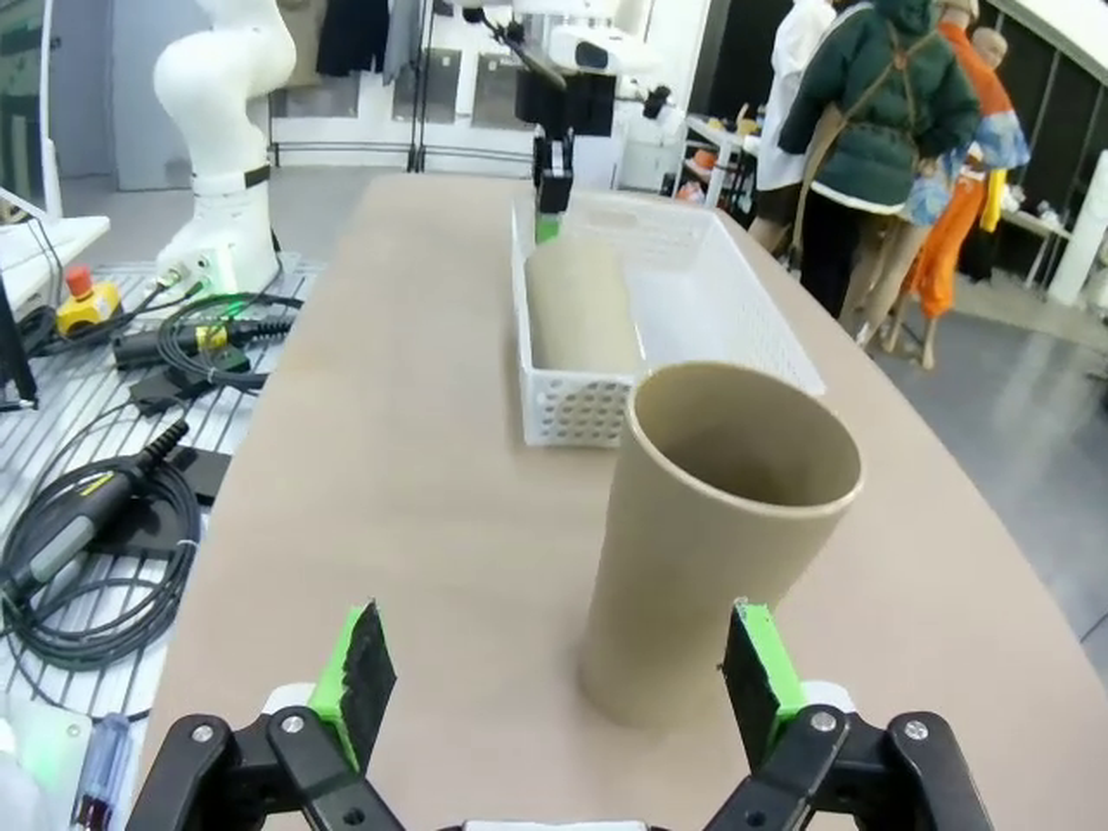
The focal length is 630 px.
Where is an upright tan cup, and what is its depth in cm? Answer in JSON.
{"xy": [719, 537], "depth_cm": 18.3}
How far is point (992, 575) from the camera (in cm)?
38.8
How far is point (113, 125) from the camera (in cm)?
282.2
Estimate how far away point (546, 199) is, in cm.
52.4
